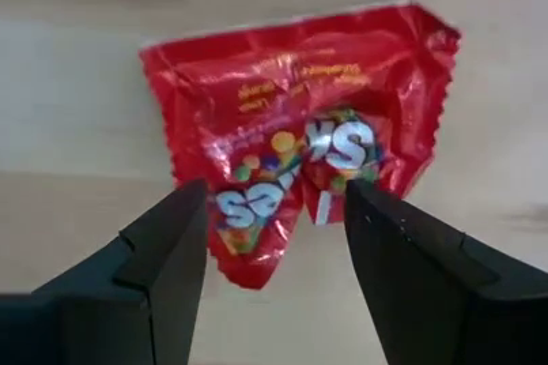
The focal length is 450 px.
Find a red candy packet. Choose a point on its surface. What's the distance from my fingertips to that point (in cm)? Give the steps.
Where the fingertips would meet: at (290, 205), depth ≈ 10.9 cm
Red candy packet: at (306, 160), depth ≈ 11.8 cm
Forward = object depth - fingertip depth = 11.8 - 10.9 = 0.9 cm
Right of the fingertips ≈ 0.5 cm
Down from the fingertips ≈ -1.0 cm
Total distance = √(forward² + right² + down²) = √(0.9² + 0.5² + (-1.0)²) = 1.4 cm
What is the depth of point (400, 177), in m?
0.123
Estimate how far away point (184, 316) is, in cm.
7.9
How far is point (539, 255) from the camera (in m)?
0.154
